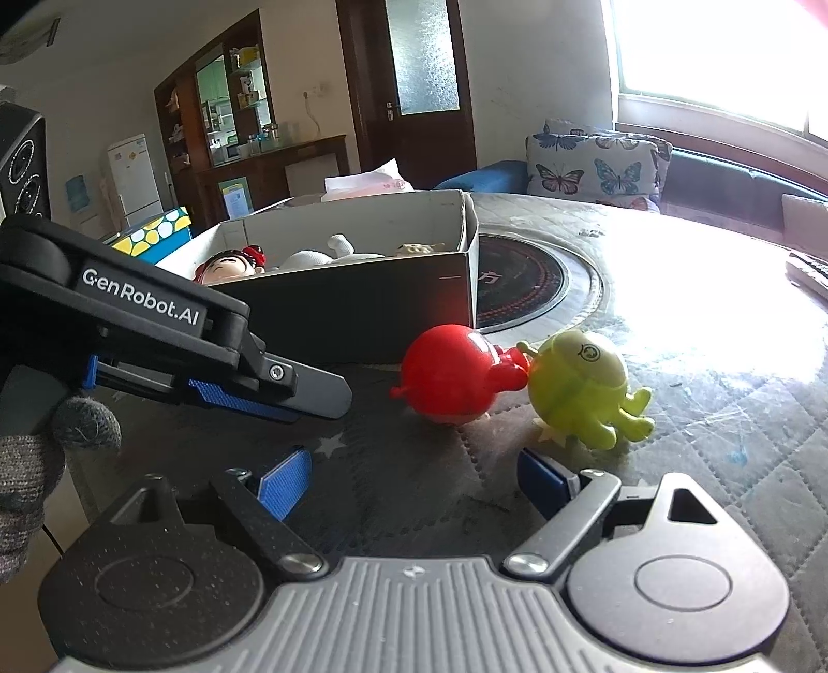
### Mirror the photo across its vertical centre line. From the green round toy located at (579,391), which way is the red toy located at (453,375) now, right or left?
Right.

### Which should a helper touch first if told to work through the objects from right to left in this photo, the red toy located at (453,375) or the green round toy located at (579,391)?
The green round toy.

